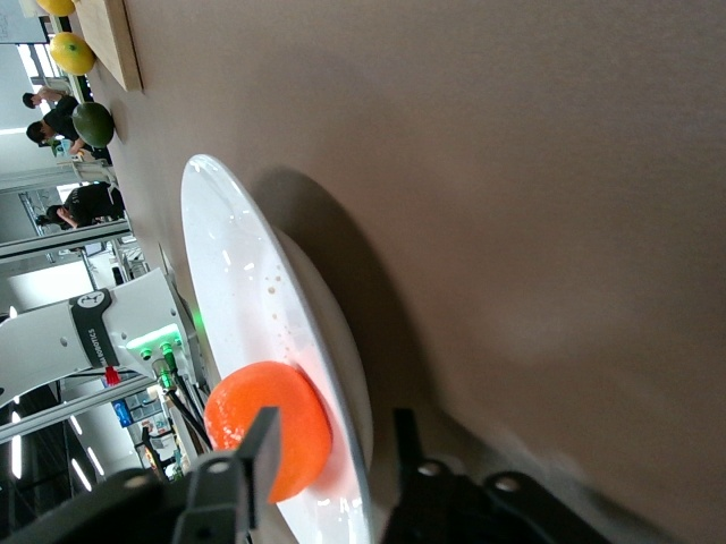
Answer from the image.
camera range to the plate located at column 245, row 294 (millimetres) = 271
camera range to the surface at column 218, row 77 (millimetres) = 240
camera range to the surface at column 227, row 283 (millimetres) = 278
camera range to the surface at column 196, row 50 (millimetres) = 262
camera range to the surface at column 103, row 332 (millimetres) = 638
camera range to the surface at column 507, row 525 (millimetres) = 101
